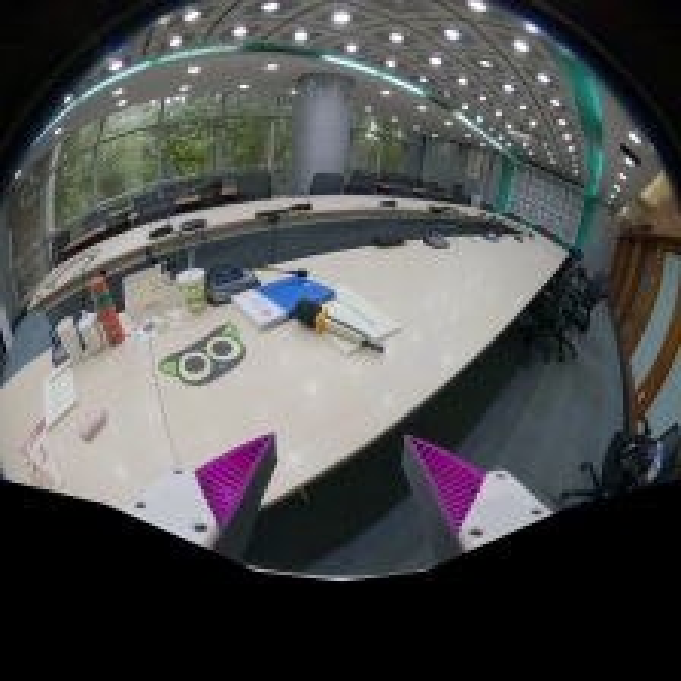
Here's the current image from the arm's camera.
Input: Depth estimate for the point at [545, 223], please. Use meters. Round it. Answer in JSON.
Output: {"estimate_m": 5.55}
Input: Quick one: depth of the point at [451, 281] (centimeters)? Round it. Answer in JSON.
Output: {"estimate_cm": 117}
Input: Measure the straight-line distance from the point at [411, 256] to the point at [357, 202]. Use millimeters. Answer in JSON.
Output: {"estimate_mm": 1725}
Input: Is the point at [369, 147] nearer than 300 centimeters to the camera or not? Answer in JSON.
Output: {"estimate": false}
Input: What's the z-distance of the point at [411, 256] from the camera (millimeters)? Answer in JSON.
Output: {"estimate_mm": 1372}
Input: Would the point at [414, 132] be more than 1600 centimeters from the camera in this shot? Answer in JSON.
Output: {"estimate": false}
